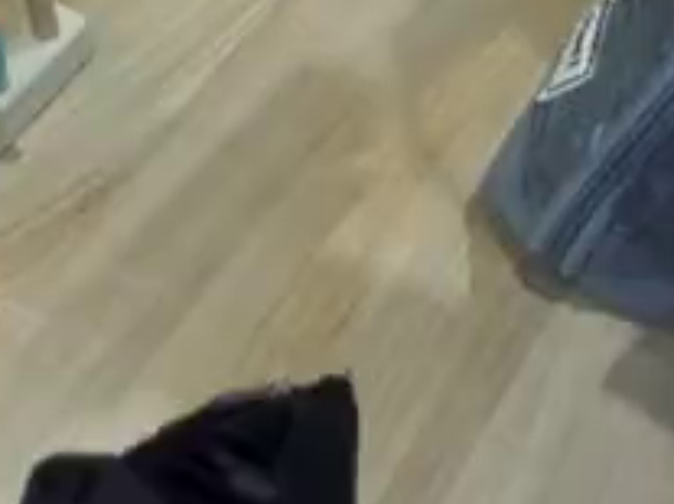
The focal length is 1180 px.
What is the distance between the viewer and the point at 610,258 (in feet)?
1.09

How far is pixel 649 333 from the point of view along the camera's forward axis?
13.97 inches

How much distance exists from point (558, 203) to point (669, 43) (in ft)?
0.17

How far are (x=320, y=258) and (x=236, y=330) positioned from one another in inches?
1.40

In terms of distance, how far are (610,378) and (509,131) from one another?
0.09m

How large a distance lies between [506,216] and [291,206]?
67mm

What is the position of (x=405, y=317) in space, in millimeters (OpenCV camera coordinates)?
(21, 20, 354)

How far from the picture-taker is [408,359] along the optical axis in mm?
346

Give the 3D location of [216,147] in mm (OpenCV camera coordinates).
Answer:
(-38, -33, 384)

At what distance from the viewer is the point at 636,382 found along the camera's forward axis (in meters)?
0.35

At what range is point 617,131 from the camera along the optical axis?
1.015 ft

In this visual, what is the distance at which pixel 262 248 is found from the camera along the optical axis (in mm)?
364

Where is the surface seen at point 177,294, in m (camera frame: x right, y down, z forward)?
(-0.047, 0.013, 0.354)

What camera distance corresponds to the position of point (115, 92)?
1.289 feet

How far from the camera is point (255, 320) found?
1.150 feet

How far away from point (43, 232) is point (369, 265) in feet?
0.33

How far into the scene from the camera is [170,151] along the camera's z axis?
1.253 ft
